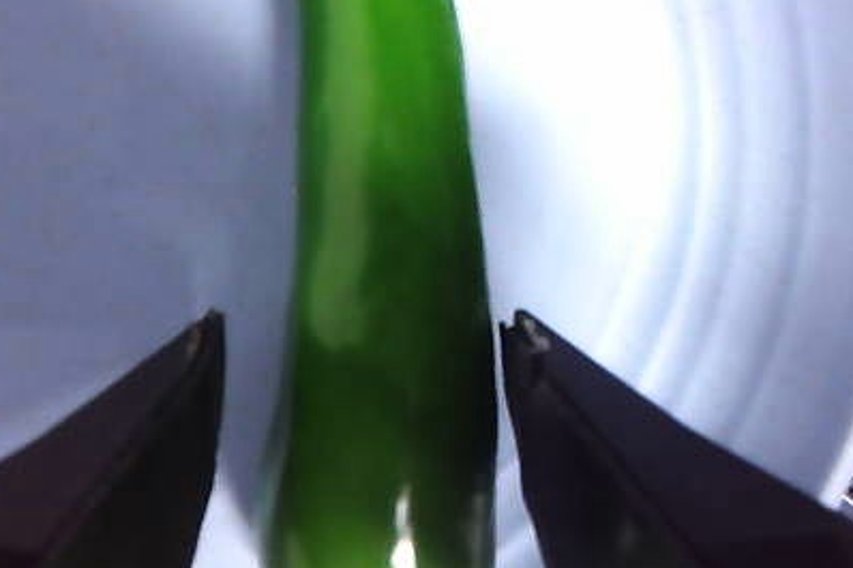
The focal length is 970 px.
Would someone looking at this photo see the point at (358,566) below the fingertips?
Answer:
Yes.
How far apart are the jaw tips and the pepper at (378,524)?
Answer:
The gap is 2.9 centimeters.
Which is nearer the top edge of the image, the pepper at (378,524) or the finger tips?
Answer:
The finger tips are nearer the top of the image than the pepper at (378,524).
